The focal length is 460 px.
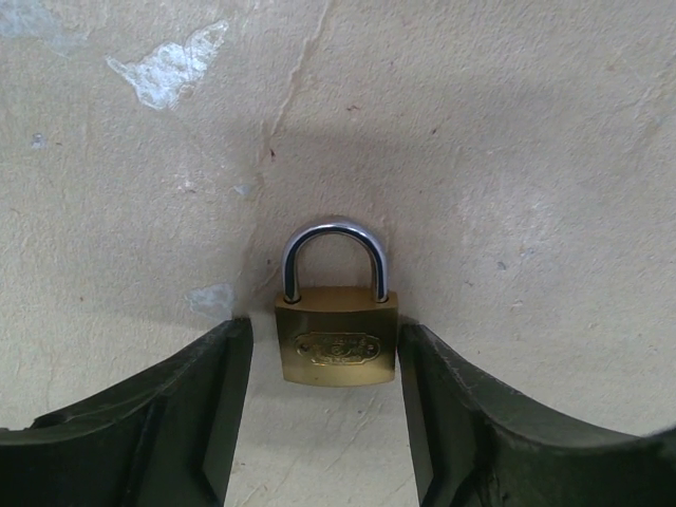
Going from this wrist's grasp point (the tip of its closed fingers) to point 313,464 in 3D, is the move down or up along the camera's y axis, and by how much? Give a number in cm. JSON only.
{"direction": "down", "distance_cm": 6.2}

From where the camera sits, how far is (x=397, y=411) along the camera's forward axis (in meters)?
0.170

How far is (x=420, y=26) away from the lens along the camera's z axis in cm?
10.5

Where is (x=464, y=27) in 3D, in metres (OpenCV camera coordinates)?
(0.029, -0.052, 0.104)

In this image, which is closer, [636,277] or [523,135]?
[523,135]

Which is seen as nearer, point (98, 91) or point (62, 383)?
point (98, 91)

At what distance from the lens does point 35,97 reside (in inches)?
4.59

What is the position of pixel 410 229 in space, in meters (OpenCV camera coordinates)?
(0.021, -0.007, 0.131)

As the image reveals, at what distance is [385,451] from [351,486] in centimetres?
2.8

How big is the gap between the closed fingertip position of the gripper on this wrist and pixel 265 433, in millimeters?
60

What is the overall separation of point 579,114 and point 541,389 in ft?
0.321

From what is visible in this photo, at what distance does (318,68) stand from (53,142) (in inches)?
2.91

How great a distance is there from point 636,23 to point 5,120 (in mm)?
158

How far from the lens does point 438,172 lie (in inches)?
4.81

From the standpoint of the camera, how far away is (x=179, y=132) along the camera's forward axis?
120mm

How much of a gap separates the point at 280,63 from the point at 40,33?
57 mm

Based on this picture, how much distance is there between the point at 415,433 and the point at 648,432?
11.6 centimetres

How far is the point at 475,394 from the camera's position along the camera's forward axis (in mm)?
85

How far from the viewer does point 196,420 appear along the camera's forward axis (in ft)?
0.308

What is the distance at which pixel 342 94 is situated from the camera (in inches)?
4.45

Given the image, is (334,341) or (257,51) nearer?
(257,51)

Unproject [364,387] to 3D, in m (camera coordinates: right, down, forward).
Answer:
(0.010, 0.048, 0.164)

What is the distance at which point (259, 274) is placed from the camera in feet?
0.463

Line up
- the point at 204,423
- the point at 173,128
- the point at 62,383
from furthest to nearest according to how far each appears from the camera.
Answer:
the point at 62,383, the point at 173,128, the point at 204,423

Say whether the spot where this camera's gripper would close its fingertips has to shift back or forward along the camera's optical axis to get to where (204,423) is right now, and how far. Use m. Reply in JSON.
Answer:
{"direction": "back", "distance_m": 0.049}

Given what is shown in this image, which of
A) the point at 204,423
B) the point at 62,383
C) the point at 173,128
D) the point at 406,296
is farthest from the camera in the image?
the point at 62,383

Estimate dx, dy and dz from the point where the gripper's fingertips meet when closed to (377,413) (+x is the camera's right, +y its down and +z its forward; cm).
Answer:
(1.9, 3.5, 2.3)
